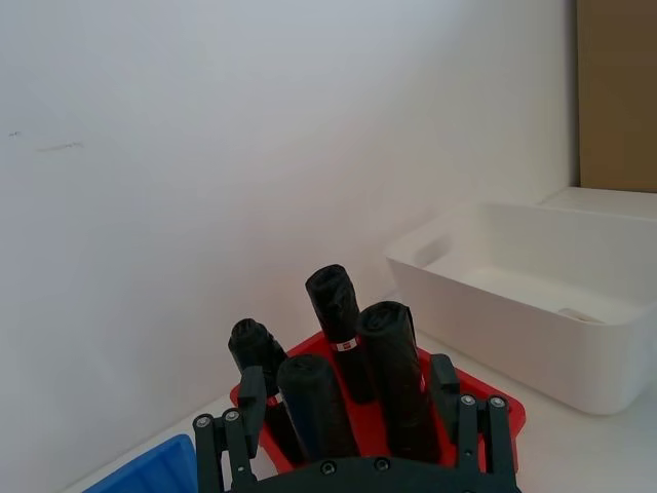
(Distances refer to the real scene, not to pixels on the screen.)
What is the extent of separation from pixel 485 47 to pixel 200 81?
47.0 centimetres

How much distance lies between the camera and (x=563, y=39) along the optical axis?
0.754 meters

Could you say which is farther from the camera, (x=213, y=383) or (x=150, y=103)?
(x=213, y=383)

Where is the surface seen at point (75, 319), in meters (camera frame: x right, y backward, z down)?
(-0.269, -0.423, 0.084)

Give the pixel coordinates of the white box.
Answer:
[513,298]

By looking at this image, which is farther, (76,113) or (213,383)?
(213,383)

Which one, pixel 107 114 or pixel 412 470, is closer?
pixel 412 470

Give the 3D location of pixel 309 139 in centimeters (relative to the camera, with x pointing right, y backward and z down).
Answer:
(-2.7, -53.2, -13.3)

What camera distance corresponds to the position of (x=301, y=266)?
0.559 metres

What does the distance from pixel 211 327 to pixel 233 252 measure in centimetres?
9.8

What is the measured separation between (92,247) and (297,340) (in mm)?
289

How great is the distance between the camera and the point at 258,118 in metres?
0.493

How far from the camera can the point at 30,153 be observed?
383 millimetres

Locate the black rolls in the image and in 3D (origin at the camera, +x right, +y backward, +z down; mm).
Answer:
(334,309), at (4, -386, 66)

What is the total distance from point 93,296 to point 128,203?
0.105 meters

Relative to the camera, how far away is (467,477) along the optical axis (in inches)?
4.45

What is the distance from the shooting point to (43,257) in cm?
40.0

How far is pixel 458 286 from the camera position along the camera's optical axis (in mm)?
421

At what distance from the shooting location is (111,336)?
1.457ft
